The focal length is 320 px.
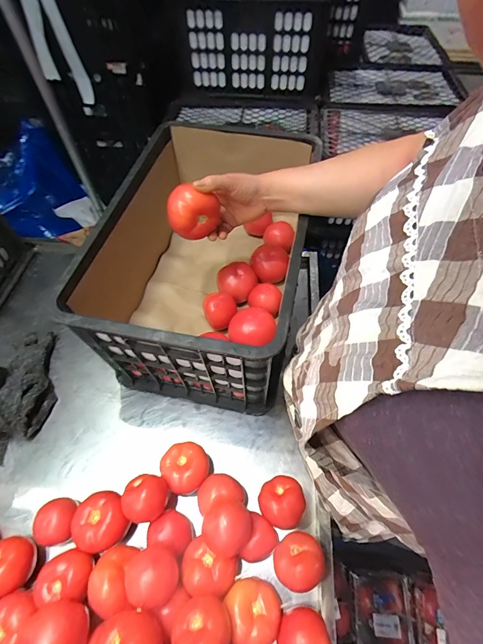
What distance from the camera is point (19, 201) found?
1.328 m

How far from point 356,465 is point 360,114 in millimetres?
1173

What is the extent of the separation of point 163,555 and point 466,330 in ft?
1.488

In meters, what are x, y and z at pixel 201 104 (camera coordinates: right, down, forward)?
(-0.144, -0.789, 1.176)

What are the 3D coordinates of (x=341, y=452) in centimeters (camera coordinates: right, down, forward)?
(9.8, 12.7, 31.6)

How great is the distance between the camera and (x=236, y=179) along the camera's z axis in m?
0.481

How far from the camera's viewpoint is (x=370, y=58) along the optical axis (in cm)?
134.0

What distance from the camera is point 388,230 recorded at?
0.264 metres

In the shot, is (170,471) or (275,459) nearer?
(170,471)

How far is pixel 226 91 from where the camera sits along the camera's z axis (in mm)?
1156

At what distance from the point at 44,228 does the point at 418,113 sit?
131.4 cm

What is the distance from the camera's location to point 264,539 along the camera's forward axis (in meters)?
0.469

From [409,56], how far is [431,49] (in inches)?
5.06

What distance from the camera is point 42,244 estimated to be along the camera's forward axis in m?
0.917

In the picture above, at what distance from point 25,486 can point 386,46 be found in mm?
2000

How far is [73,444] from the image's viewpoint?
610mm

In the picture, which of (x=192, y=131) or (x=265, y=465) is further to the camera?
(x=192, y=131)

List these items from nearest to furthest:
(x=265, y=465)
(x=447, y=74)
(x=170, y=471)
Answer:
(x=170, y=471) < (x=265, y=465) < (x=447, y=74)

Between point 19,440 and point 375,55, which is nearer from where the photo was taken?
point 19,440

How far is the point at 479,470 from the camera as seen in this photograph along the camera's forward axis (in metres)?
0.153

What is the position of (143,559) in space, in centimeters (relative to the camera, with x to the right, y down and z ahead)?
(-12.8, 31.0, 42.3)

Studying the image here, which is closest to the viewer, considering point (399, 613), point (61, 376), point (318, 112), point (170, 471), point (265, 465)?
point (170, 471)

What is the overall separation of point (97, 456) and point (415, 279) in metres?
0.619
